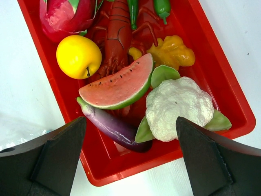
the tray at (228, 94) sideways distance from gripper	right 6 inches
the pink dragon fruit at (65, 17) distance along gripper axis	8 inches
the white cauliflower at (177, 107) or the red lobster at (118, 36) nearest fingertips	the white cauliflower
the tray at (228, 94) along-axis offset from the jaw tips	4 inches
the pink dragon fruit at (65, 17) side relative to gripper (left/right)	left
